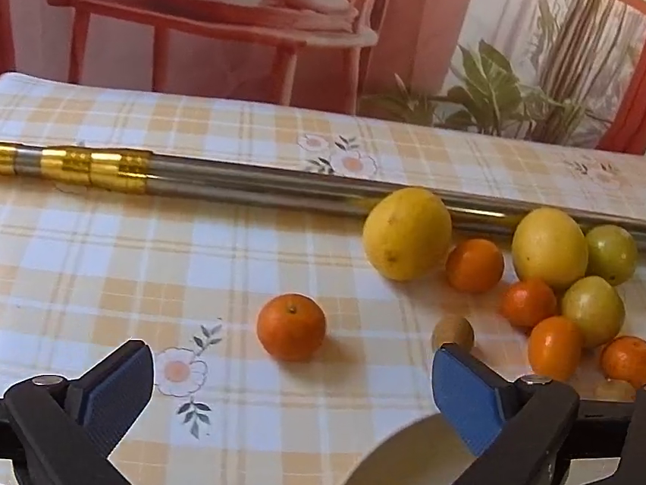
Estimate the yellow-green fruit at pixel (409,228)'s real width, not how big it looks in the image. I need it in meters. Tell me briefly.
The real width of the yellow-green fruit at pixel (409,228) is roughly 0.059 meters.
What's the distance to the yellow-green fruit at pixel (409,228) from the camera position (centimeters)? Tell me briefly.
In camera coordinates, the yellow-green fruit at pixel (409,228) has a depth of 33.6 centimeters.
